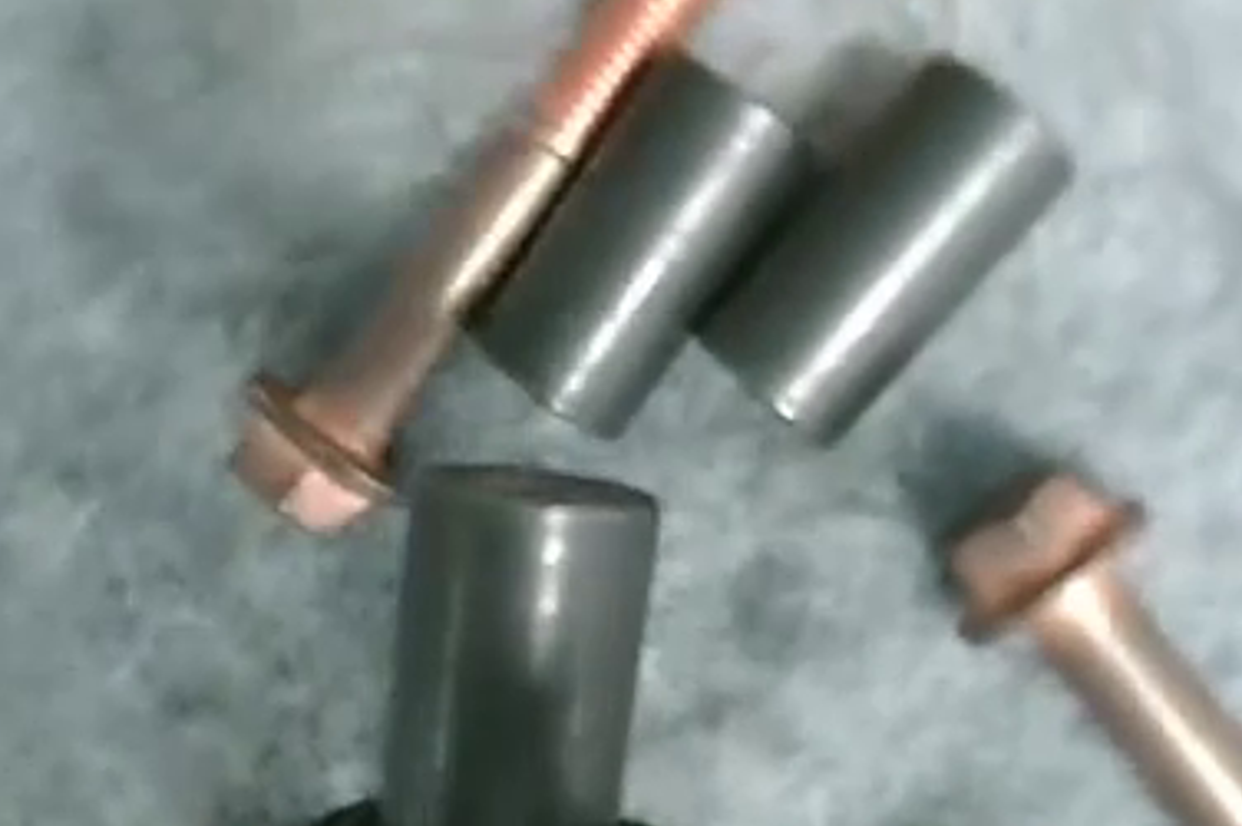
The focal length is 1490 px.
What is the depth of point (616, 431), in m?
0.15
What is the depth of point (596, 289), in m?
0.14
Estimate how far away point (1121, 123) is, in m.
0.14
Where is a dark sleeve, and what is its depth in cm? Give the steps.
Location: (513, 695)
Endpoints: (392, 706), (625, 733)
Span in the image = sqrt((625 - 392)^2 + (733 - 706)^2) = 235 px
Actual span ≈ 1.9 cm
Depth = focal length * actual span / span in the image = 1490 * 1.9 / 235 = 12.0 cm
